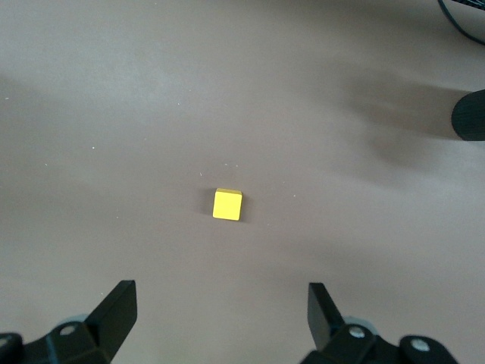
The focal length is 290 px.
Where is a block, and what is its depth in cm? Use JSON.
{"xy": [228, 200], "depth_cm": 54.6}
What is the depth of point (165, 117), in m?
0.57
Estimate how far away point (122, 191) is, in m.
0.59
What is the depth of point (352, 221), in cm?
60.1
